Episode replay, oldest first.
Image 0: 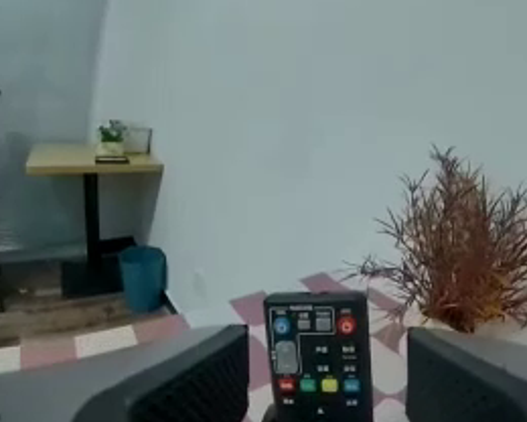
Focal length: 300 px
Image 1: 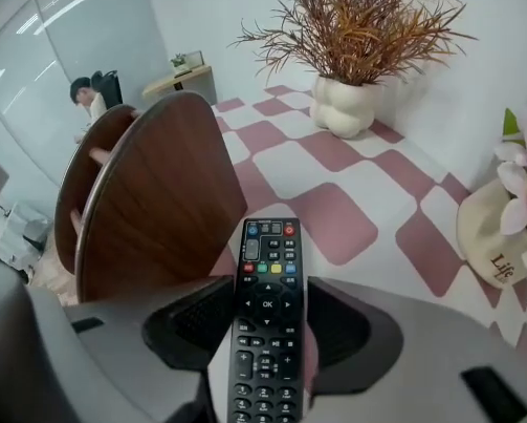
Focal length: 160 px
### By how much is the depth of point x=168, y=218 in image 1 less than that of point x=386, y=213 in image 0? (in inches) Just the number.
14.8

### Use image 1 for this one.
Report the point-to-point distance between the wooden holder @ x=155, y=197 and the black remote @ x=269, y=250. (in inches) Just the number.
3.3

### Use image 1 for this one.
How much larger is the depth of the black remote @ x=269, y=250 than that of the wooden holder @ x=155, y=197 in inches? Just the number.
1.9

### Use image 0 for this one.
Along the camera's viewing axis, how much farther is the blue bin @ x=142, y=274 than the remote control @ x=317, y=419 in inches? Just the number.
54.0

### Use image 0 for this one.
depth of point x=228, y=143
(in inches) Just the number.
34.3

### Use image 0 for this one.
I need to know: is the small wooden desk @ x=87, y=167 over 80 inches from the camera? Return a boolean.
False

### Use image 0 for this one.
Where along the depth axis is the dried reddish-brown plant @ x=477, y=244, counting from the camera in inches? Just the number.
11.4

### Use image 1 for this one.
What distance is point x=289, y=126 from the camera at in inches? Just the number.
9.7

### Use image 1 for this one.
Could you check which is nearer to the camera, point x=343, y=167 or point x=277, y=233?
point x=277, y=233

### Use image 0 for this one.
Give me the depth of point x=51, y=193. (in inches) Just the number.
65.6

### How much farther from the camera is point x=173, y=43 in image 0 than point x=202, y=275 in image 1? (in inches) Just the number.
44.2

